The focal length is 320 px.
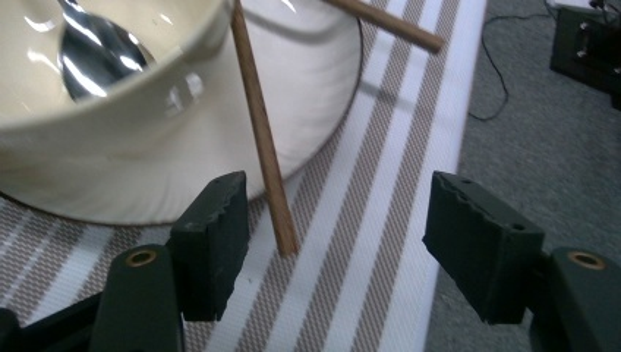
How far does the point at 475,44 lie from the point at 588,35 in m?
1.351

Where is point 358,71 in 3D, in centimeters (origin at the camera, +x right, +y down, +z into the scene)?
(2.2, -4.6, 14.2)

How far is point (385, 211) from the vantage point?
156mm

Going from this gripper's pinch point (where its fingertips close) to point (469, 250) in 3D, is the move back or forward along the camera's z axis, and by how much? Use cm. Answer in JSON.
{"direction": "back", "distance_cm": 3.5}

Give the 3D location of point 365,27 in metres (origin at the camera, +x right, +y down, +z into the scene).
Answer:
(0.034, -0.090, 0.194)

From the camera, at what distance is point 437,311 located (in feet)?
2.553

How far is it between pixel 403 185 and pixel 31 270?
6.62 inches

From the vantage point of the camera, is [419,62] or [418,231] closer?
[418,231]

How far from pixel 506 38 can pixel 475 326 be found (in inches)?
37.52

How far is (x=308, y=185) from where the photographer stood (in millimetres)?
156

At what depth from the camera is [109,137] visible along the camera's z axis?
0.325ft

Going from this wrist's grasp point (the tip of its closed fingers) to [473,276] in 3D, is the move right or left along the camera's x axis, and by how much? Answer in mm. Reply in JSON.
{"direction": "right", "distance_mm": 30}

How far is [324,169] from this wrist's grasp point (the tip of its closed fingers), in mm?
48

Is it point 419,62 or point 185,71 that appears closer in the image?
point 185,71

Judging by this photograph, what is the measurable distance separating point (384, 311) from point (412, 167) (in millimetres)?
72

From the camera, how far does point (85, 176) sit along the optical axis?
0.429 ft

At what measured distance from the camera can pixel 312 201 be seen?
15.3cm

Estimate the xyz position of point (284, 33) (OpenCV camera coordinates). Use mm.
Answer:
(-13, -77, 172)

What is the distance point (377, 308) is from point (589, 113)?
1304 millimetres

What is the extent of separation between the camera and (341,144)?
16.6 cm

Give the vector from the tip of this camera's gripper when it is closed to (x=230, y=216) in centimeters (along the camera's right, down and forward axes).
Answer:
(-2.8, 0.4, -3.3)

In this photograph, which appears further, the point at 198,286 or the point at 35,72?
the point at 35,72

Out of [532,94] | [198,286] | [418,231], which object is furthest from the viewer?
[532,94]

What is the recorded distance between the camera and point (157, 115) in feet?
0.346

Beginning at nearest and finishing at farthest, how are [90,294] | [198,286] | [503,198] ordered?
[198,286] < [90,294] < [503,198]

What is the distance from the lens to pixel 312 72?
16.4cm

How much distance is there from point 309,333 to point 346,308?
1.9cm
